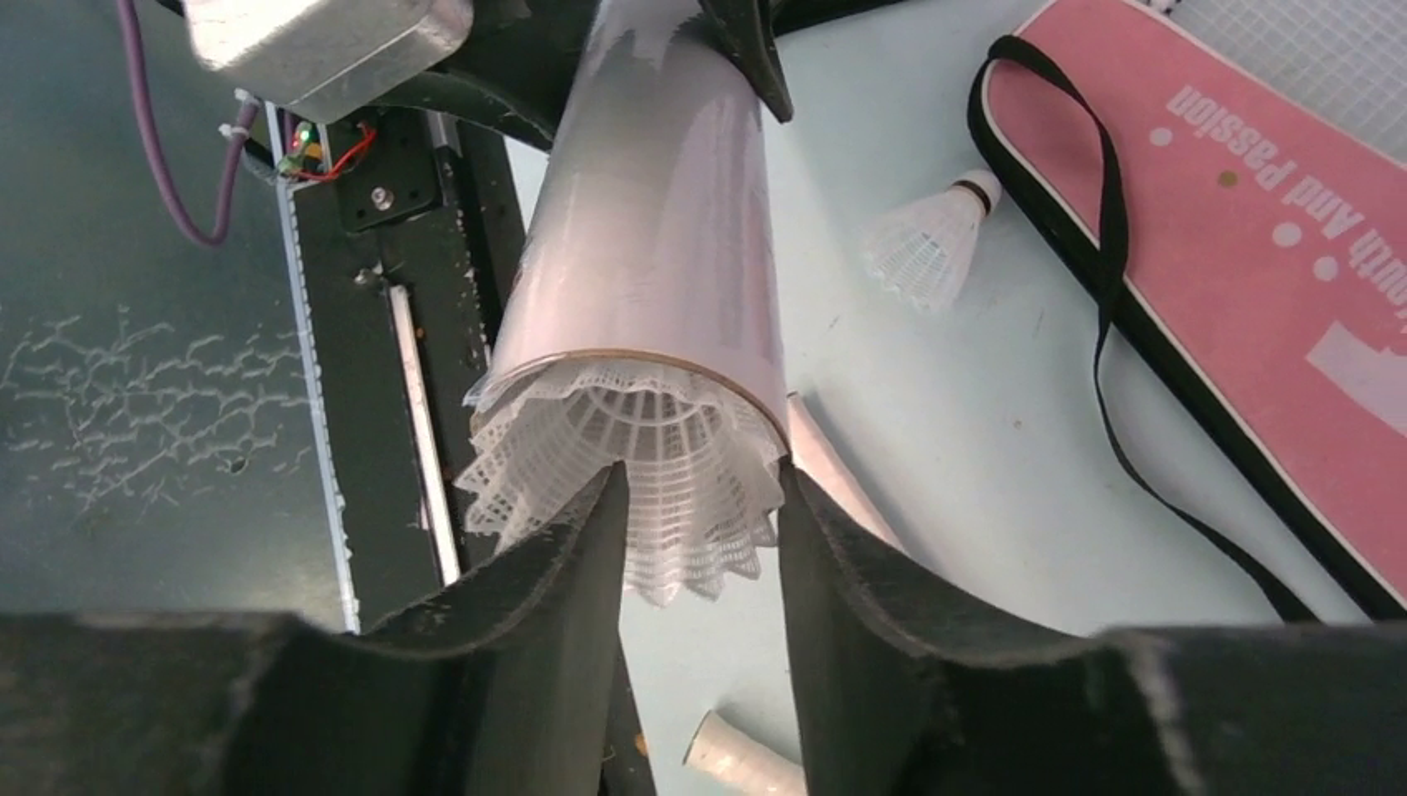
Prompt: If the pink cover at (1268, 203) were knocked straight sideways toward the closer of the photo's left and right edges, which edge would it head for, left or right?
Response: Right

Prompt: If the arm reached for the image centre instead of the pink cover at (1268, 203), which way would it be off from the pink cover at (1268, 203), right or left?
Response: Left

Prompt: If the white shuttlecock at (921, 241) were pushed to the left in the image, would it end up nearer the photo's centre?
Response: Yes

